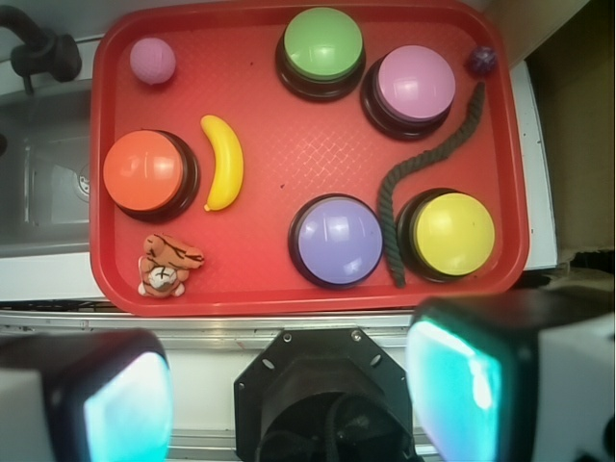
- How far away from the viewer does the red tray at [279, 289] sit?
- approx. 11.5 inches
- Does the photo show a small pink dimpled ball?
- yes
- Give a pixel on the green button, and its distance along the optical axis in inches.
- [324, 45], 11.0 inches
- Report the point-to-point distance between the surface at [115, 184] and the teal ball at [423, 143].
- I can't see the teal ball here.
